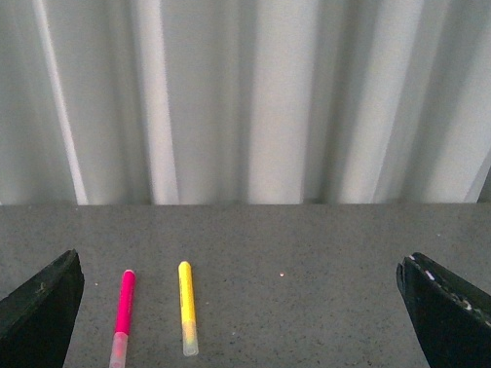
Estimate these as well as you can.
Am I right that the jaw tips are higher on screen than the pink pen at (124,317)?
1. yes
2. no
1
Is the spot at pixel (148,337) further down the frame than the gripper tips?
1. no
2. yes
2
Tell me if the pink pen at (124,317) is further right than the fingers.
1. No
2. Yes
1
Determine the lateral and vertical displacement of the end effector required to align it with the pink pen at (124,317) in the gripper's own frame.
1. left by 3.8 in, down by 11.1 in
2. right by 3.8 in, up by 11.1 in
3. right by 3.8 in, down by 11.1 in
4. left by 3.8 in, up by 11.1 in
1
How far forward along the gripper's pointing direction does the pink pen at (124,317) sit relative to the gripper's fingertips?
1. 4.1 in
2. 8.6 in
2
